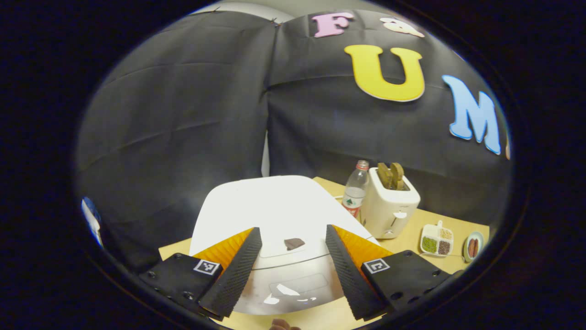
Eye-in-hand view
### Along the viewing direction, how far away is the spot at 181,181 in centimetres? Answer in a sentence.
The distance between the lens and the spot at 181,181 is 47.7 centimetres.

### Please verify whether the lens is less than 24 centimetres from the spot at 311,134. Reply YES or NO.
NO

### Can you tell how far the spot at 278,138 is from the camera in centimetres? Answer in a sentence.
Looking through the camera, the spot at 278,138 is about 69.9 centimetres away.

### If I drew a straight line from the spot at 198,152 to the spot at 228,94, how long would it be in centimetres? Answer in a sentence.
As the crow flies, the spot at 198,152 to the spot at 228,94 is 29.8 centimetres.

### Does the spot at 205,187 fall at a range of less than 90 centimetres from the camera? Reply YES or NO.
YES

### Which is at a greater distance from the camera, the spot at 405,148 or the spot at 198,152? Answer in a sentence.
Of the two, the spot at 405,148 and the spot at 198,152, the farther is the spot at 198,152.

